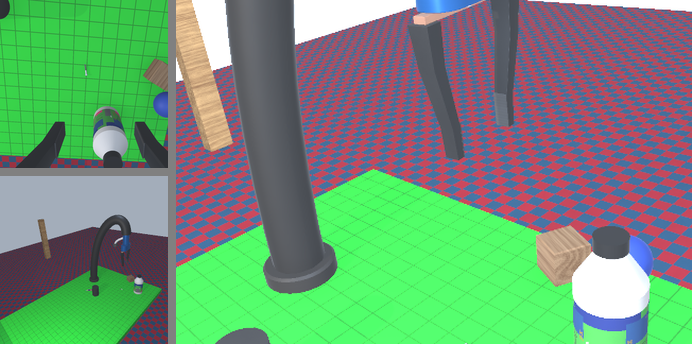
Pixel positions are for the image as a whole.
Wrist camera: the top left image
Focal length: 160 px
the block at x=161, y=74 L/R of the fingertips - Right
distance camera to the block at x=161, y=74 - 313 millimetres
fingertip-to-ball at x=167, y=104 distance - 225 millimetres
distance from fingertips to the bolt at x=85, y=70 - 219 millimetres
